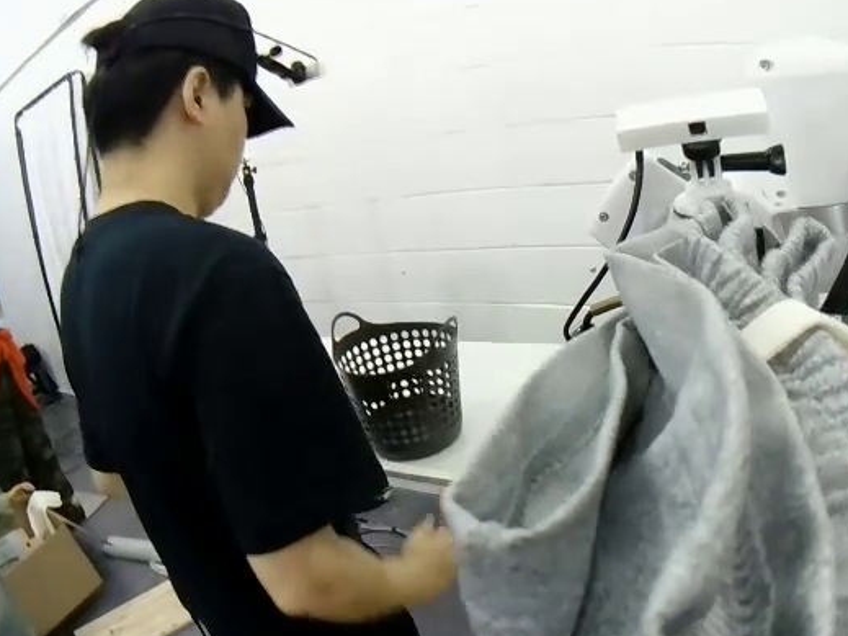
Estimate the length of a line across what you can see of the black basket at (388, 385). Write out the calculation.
Real size ≈ 25.9 cm
Opposite edges: (394, 324), (401, 460)
Size in the image = √((401 - 394)² + (460 - 324)²) = 136 px
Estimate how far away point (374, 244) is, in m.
1.991
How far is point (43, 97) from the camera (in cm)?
237.8
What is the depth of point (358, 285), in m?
2.086
